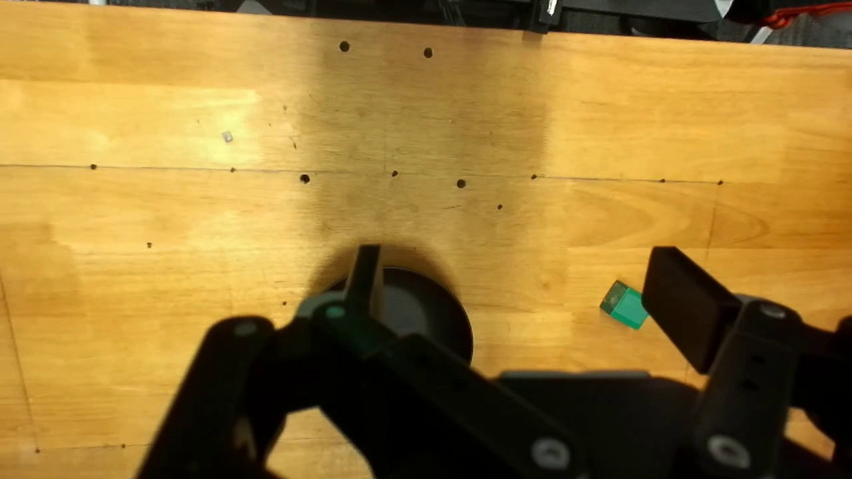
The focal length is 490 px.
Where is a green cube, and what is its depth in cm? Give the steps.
Position in the image: (622, 300)
Endpoints: (618, 320), (635, 290)
Size in the image = √((635 − 618)² + (320 − 290)²) = 34 px
Physical size ≈ 3.8 cm
Distance from the camera = focal length × physical size / size in the image = 490 × 3.8 / 34 = 54.8 cm
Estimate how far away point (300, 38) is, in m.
0.47
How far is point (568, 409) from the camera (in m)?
0.09
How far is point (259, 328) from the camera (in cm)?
10.5
